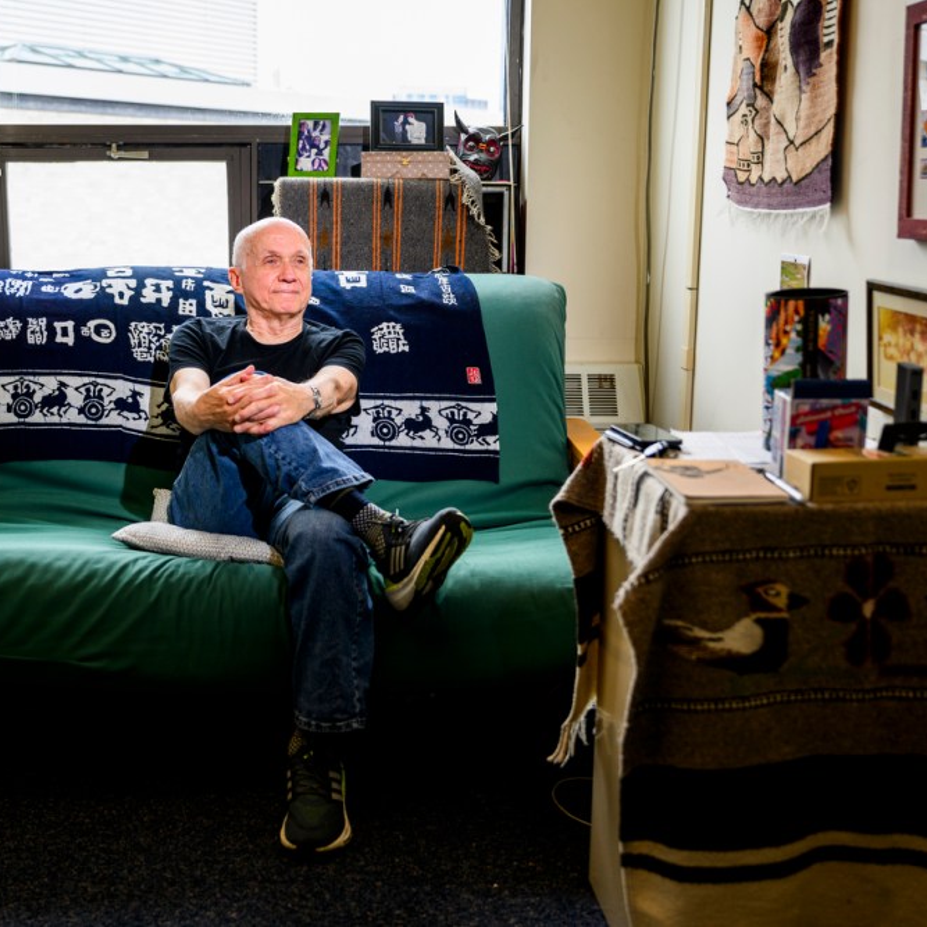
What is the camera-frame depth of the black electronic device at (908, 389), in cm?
168.8
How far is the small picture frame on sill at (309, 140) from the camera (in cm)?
351.4
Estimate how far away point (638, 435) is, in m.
1.878
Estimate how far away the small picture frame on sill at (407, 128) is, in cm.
343.4
